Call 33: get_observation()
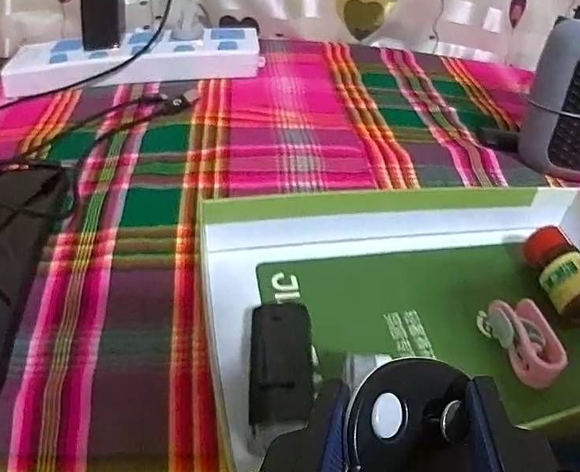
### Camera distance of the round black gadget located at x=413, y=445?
10.2 cm

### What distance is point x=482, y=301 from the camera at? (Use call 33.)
24.6 cm

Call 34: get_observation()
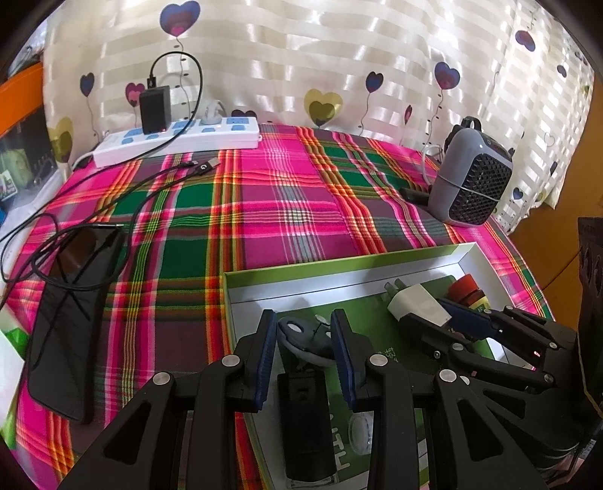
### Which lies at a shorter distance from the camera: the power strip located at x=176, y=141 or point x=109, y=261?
Point x=109, y=261

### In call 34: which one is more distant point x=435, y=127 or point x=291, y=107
Point x=435, y=127

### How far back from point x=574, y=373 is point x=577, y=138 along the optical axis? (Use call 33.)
10.5 cm

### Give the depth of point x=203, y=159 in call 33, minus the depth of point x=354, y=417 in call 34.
22.5 cm

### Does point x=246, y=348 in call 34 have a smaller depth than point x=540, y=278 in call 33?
Yes

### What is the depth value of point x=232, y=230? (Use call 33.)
25.5 cm

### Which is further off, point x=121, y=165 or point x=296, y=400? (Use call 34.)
Point x=121, y=165

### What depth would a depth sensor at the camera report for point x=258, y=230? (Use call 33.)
25.8 cm

